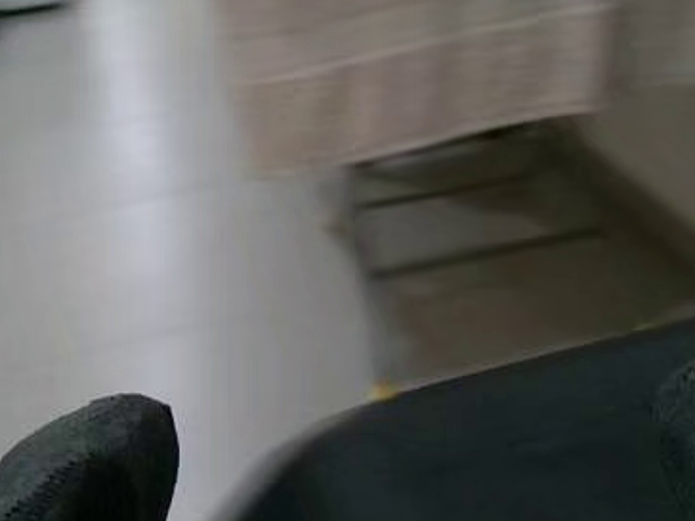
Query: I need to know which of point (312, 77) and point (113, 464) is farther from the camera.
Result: Point (312, 77) is deeper.
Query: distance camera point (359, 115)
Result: That's 70.5 centimetres.
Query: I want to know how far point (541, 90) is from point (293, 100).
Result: Just about 23.7 centimetres.
